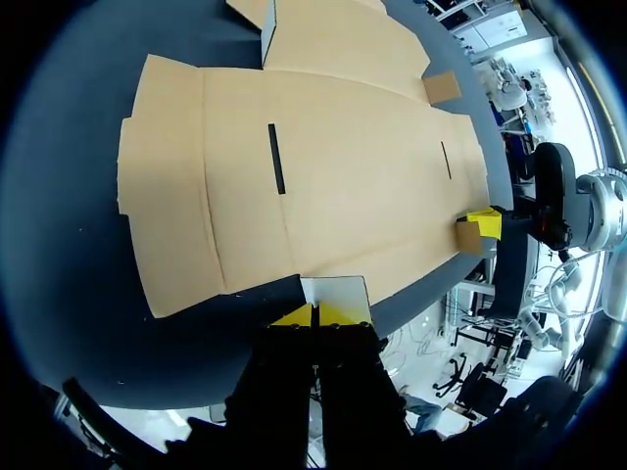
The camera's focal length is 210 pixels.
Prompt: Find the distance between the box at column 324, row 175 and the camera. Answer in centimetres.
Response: 12.5

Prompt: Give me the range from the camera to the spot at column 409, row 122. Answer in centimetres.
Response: 16.3

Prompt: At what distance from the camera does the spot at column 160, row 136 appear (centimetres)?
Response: 8.2

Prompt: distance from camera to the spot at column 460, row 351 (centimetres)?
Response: 185.0

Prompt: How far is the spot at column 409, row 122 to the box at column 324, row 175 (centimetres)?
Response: 11.4

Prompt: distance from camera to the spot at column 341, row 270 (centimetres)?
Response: 12.9

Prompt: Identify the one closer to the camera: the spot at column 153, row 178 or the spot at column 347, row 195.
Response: spot at column 153, row 178

